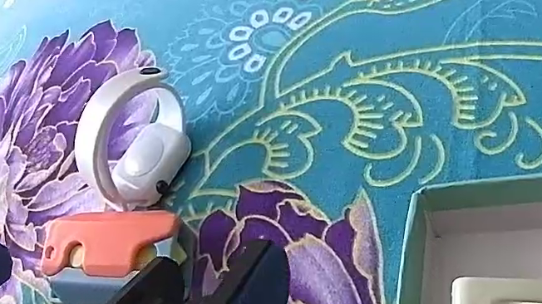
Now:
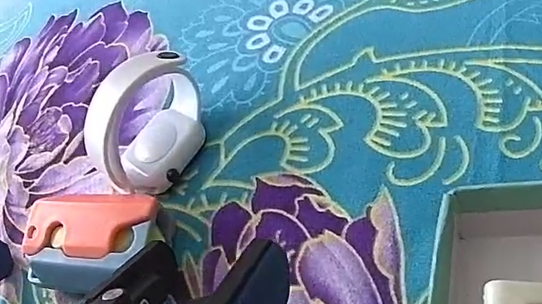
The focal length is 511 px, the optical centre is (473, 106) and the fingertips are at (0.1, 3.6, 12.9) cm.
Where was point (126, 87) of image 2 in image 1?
[112, 103]
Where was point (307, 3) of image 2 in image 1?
[286, 11]
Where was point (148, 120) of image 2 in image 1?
[137, 134]
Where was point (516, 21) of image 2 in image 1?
[492, 17]
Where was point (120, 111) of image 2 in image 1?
[107, 127]
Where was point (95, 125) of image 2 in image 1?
[84, 142]
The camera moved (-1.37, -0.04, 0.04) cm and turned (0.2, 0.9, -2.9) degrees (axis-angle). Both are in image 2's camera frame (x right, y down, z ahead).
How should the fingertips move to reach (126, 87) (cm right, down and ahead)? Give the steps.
Match in image 1: (112, 103)
Lens distortion: too large to triangulate
Depth ≈ 16.3 cm
Right of the camera ≈ -13.3 cm
Down from the camera ≈ -0.7 cm
From the fingertips = (right, down, depth) - fingertips = (-13.3, -0.7, 16.3) - (0.1, 3.6, 12.9) = (-13.4, -4.3, 3.4) cm
Between the fingers? no
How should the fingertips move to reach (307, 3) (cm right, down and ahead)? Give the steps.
Match in image 1: (286, 11)
Lens distortion: too large to triangulate
Depth ≈ 25.2 cm
Right of the camera ≈ -8.6 cm
Down from the camera ≈ -5.3 cm
From the fingertips = (right, down, depth) - fingertips = (-8.6, -5.3, 25.2) - (0.1, 3.6, 12.9) = (-8.7, -8.9, 12.3) cm
Between the fingers? no
